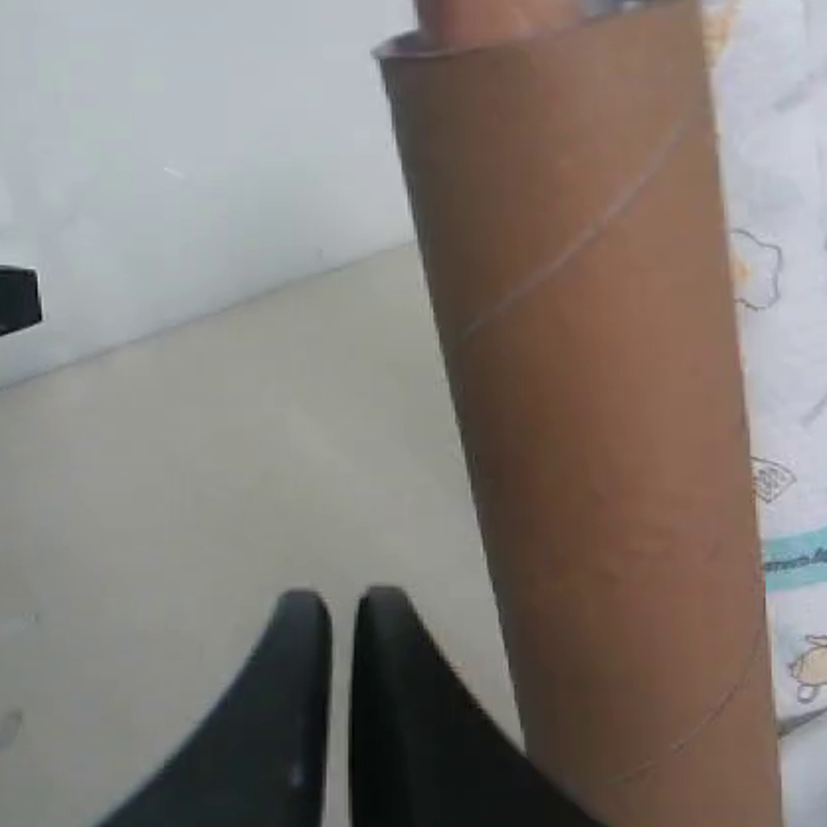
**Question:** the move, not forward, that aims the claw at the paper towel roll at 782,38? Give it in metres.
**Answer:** 0.120 to the right, 0.070 up

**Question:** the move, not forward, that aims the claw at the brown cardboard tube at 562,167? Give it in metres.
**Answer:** 0.031 to the right, 0.054 up

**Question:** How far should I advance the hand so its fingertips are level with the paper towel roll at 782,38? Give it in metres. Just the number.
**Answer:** 0.182

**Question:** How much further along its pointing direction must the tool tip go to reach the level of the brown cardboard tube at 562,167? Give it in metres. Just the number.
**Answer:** 0.039

